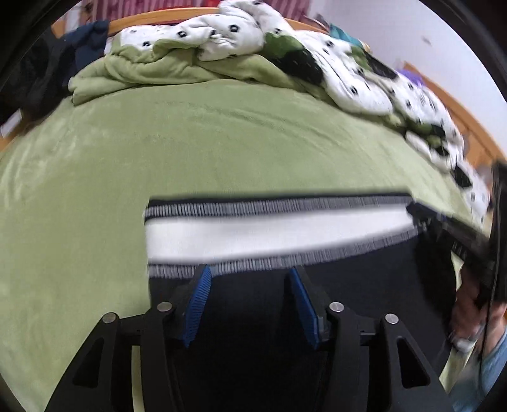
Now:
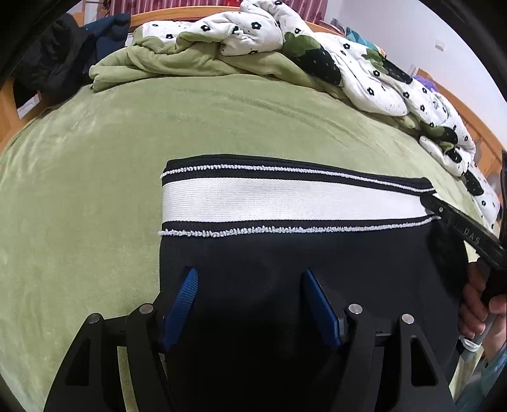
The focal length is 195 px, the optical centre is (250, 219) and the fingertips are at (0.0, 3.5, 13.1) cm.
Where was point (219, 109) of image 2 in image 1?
[196, 124]
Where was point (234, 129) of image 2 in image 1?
[212, 147]
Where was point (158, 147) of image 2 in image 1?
[137, 173]
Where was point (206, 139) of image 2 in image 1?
[181, 161]
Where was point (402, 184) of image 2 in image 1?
[386, 199]
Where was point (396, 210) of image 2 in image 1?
[380, 228]
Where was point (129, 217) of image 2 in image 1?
[113, 251]
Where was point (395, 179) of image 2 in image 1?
[378, 194]
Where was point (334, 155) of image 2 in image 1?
[313, 168]
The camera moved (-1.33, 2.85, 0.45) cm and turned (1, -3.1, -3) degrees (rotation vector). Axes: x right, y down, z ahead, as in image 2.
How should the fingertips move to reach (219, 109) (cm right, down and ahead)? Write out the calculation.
Match in image 1: (196, 124)
Lens distortion: too large to triangulate
Depth ≈ 28.0 cm
Right of the camera ≈ -5.1 cm
Down from the camera ≈ -18.0 cm
From the fingertips = (right, down, depth) - fingertips = (-5.1, -18.0, 28.0) - (0.0, 3.5, 13.1) = (-5.1, -21.5, 14.9) cm
Would the fingertips close on that exact spot? no
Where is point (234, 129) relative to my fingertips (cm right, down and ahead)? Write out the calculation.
Match in image 1: (212, 147)
Lens distortion: too large to triangulate
Depth ≈ 25.0 cm
Right of the camera ≈ -2.2 cm
Down from the camera ≈ -12.6 cm
From the fingertips = (right, down, depth) - fingertips = (-2.2, -12.6, 25.0) - (0.0, 3.5, 13.1) = (-2.2, -16.1, 11.9) cm
Would the fingertips close on that exact spot? no
